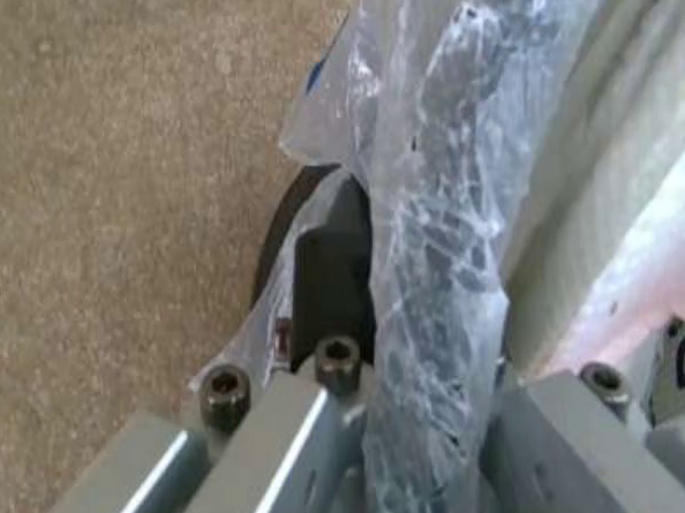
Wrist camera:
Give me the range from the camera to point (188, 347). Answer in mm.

The camera is 331 mm from point (188, 347).

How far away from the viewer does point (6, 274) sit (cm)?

The depth is 32.0 cm.

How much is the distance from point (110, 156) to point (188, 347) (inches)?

Somewhere around 4.1 in.

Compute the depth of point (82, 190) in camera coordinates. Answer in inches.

Its depth is about 13.4 in.

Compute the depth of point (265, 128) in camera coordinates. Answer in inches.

It's roughly 14.7 in from the lens.

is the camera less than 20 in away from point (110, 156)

Yes

